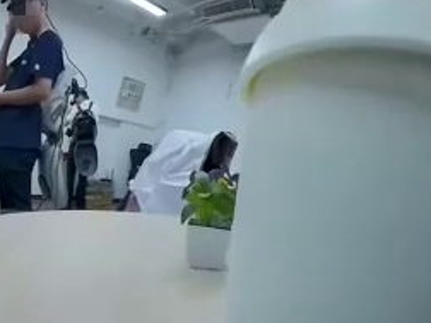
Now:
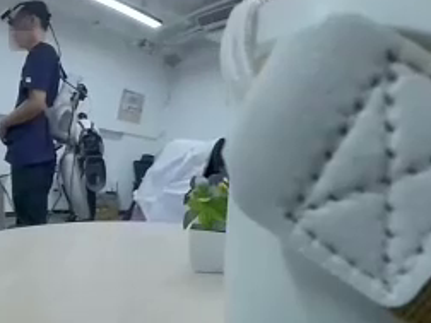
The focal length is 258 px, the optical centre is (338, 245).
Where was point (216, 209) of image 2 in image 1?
[215, 205]
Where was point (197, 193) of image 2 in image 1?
[197, 188]
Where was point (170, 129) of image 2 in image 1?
[169, 118]
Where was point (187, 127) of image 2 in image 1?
[186, 118]
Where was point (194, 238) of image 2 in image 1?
[191, 233]
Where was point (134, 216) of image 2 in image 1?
[129, 205]
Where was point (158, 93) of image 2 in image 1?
[158, 81]
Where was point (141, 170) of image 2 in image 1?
[137, 158]
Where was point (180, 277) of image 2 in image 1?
[175, 273]
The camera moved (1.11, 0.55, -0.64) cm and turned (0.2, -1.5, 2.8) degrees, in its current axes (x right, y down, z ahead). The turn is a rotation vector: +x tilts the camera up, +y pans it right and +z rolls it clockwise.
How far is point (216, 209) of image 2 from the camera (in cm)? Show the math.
In image 1: (215, 205)
Lens distortion: too large to triangulate
Depth by eye ≈ 38.0 cm
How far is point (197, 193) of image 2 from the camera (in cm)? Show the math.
In image 1: (197, 188)
Lens distortion: too large to triangulate
Depth by eye ≈ 36.9 cm
